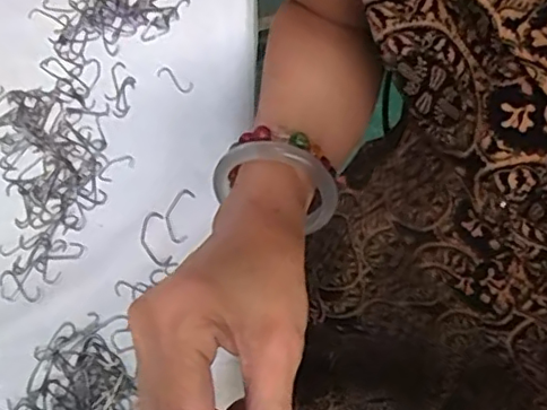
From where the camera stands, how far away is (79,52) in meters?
0.57

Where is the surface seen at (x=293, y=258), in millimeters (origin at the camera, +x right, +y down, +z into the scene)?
(8, 22, 271)

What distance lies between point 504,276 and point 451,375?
0.13m

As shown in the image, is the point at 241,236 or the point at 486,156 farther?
the point at 486,156

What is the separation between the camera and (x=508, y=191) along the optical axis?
1.059 ft

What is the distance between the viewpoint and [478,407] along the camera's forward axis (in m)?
0.48

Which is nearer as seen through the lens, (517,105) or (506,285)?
(517,105)

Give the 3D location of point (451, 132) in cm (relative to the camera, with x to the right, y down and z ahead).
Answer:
(9.3, -3.8, 33.7)

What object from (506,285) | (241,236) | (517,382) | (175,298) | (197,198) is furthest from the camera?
(197,198)

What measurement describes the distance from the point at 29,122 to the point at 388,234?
305 mm

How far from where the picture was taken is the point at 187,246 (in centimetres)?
47.1

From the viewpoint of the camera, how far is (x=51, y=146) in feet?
1.72

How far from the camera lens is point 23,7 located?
604 mm

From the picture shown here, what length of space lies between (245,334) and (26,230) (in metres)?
0.30

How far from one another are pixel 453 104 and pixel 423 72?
0.072 feet

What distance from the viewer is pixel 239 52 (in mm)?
557

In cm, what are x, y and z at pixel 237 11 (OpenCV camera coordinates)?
(-3.1, -17.0, 57.4)

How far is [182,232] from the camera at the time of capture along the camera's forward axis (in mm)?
475

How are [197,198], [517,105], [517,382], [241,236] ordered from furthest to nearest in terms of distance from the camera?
[197,198] → [517,382] → [517,105] → [241,236]

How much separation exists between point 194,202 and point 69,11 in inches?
9.52

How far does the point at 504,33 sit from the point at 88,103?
0.37 metres

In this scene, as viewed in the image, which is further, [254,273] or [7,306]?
[7,306]

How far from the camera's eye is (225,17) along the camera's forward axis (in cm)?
57.3
